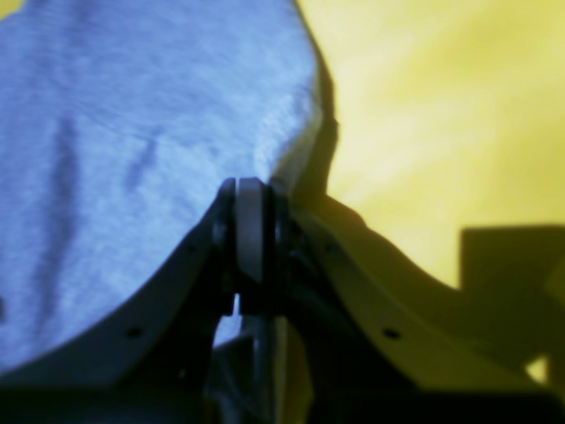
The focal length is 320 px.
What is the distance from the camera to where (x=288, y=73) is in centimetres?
14.3

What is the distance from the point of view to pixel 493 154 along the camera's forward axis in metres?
0.12

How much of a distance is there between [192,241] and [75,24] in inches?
8.61

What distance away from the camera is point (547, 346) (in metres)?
0.10

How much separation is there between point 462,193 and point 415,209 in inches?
0.64

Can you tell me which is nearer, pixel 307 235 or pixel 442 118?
pixel 307 235

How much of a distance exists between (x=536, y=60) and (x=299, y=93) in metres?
0.08

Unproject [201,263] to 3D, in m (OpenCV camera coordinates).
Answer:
(-0.020, 0.013, 0.077)

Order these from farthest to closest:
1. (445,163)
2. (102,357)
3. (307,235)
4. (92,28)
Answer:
(92,28)
(445,163)
(307,235)
(102,357)

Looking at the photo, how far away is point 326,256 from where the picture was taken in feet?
0.27

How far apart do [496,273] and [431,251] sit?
0.066 feet

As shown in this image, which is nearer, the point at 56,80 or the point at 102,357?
the point at 102,357

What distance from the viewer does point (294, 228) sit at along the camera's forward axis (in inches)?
3.77

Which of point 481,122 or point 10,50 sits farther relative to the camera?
point 10,50

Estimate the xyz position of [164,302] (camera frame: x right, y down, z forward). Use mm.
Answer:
(-24, 18, 64)

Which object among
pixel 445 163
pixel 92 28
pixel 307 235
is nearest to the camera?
pixel 307 235

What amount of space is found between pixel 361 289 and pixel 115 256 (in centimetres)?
13.8

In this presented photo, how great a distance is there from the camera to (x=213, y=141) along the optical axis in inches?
5.90

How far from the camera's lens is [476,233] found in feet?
0.38

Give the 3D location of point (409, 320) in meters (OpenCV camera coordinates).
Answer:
(0.024, 0.021, 0.064)

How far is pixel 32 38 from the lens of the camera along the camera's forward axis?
224 millimetres

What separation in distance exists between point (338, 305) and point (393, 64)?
110 millimetres

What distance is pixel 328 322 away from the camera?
0.240 feet
